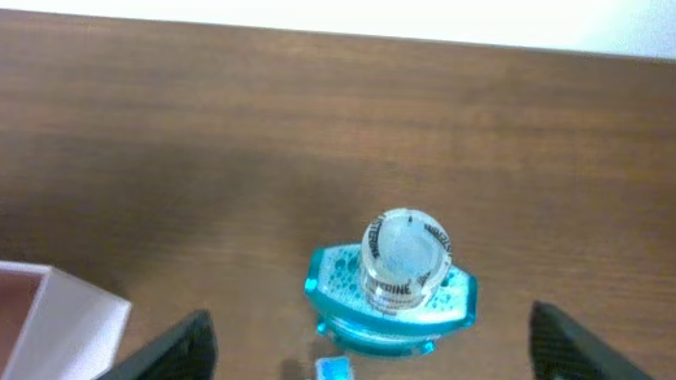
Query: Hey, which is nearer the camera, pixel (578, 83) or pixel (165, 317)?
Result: pixel (165, 317)
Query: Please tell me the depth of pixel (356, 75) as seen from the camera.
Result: 16.0 inches
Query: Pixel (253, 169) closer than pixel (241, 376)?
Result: no
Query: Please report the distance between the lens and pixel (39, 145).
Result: 14.7 inches
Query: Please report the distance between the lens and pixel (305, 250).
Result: 12.9 inches
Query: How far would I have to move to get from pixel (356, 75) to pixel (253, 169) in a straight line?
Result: 5.4 inches
